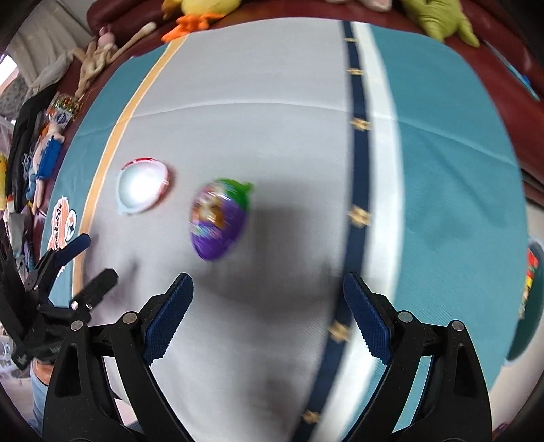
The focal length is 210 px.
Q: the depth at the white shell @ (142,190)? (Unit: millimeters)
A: 180
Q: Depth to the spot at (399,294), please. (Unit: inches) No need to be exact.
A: 5
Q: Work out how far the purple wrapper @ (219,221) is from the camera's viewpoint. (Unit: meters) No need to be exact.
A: 0.15
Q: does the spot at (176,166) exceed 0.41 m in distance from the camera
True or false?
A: False
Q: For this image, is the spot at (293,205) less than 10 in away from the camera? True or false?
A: True
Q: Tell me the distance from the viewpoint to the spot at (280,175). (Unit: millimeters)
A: 174
